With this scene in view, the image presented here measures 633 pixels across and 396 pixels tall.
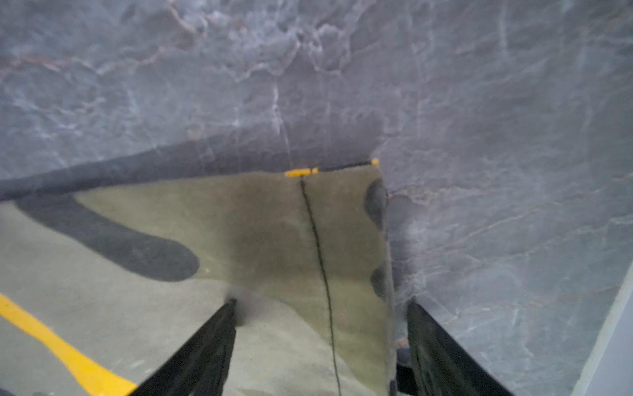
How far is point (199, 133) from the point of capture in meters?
0.067

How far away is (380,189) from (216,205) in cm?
5.5

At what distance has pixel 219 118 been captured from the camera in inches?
2.58

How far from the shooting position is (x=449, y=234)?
80 millimetres

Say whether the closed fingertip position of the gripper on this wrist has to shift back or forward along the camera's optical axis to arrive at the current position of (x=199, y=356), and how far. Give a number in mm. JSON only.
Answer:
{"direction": "back", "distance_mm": 21}

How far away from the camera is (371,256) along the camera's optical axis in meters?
0.079

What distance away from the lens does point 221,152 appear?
0.070 meters

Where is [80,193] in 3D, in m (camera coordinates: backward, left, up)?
(-0.074, 0.080, -0.001)

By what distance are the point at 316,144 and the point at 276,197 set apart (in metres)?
0.021

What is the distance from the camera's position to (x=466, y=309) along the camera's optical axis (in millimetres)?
94

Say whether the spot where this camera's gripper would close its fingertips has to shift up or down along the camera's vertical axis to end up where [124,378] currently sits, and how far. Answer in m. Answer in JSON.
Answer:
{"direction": "down", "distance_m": 0.040}

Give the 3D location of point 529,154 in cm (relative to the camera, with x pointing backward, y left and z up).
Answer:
(-6.9, -6.5, 1.1)

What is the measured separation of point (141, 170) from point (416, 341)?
0.110 meters

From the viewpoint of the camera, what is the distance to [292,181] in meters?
0.071

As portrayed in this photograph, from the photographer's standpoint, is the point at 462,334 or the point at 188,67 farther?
the point at 462,334

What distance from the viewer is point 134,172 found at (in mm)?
72

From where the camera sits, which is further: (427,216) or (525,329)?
(525,329)

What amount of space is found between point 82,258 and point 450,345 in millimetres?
132

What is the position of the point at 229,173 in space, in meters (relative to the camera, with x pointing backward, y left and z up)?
(-0.072, 0.029, 0.006)

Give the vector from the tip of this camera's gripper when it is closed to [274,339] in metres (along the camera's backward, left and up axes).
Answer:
(-0.006, 0.019, -0.012)

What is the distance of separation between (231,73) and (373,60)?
39 millimetres

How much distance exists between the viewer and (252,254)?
81 millimetres

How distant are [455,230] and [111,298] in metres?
0.140

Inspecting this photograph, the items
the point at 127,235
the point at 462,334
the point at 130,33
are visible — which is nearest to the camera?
the point at 130,33

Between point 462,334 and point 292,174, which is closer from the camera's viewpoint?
point 292,174

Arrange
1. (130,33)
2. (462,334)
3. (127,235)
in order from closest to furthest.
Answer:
(130,33) → (127,235) → (462,334)

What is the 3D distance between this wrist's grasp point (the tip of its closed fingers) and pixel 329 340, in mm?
14
